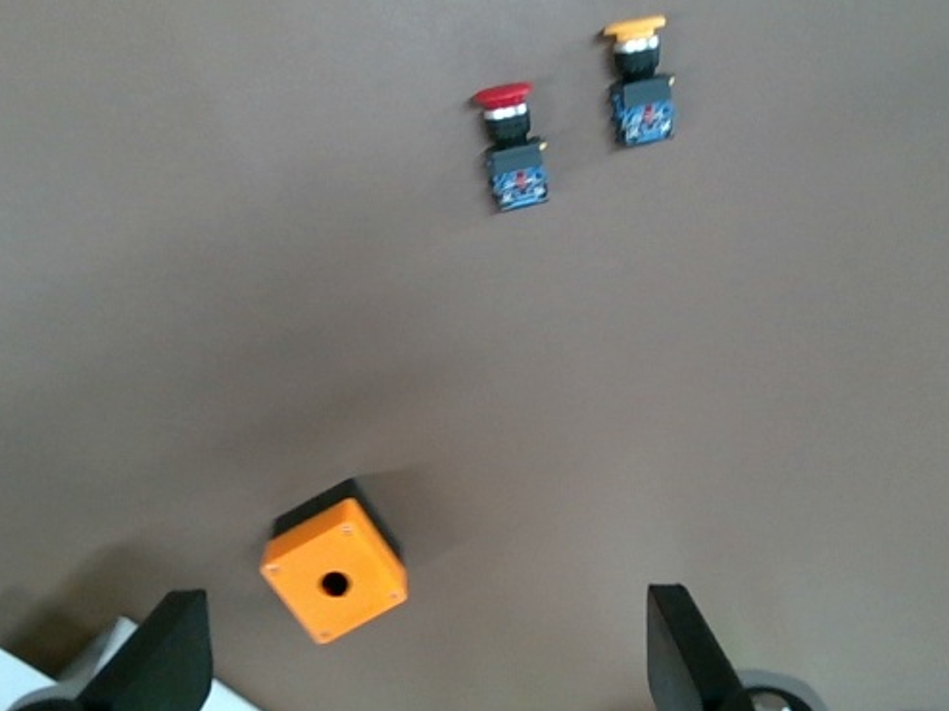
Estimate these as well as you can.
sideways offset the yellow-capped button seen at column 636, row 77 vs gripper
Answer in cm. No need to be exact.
Should be 12 cm to the right.
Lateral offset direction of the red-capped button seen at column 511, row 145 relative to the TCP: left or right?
I'd say right.
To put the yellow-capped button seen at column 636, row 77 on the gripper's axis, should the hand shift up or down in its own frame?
You'd move up.
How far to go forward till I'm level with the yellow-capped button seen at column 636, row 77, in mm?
Looks like 342 mm.
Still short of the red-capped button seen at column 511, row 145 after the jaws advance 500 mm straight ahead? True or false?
false
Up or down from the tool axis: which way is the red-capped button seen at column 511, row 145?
The gripper should go up.
